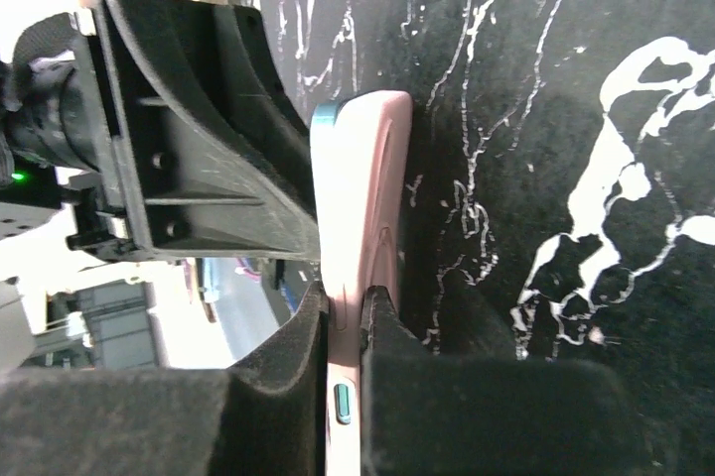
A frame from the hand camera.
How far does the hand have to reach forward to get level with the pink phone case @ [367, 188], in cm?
1.1 cm.

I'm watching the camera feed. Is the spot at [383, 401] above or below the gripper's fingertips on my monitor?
Below.

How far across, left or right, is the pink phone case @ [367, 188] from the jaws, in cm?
0.6 cm right.

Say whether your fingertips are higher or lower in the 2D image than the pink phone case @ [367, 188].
Lower.

